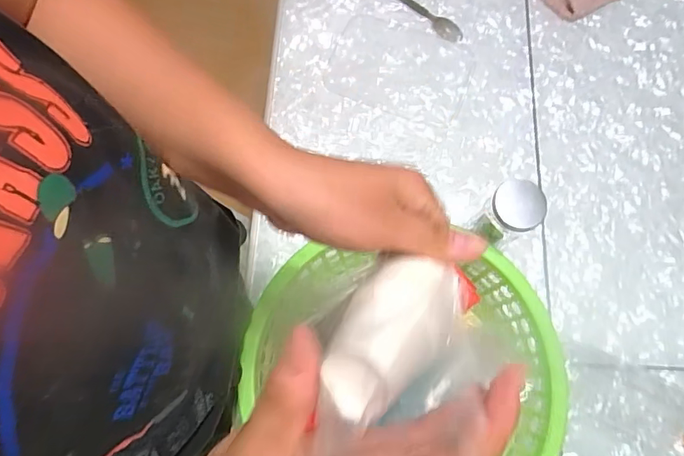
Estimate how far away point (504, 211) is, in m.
0.46
